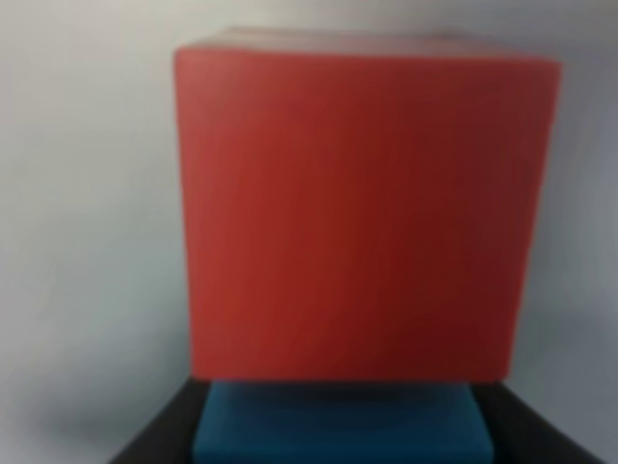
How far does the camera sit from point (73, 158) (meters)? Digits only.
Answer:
0.117
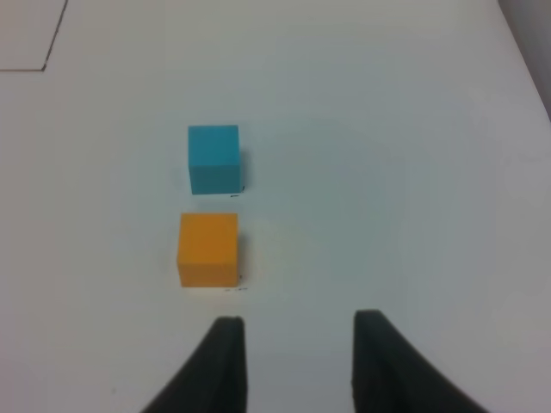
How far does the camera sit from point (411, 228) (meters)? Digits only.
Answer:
0.431
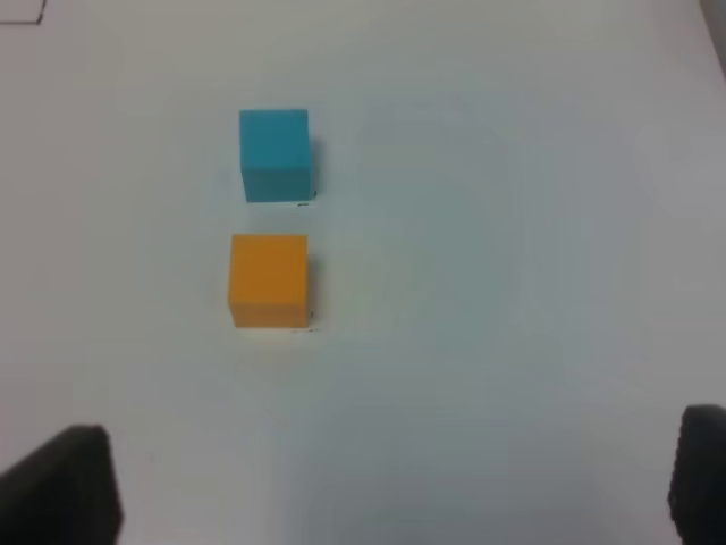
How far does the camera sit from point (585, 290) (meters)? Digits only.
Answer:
0.419
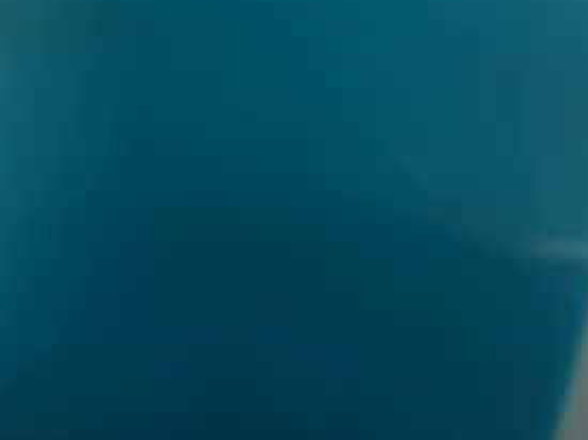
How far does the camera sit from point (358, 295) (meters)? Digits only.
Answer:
0.087
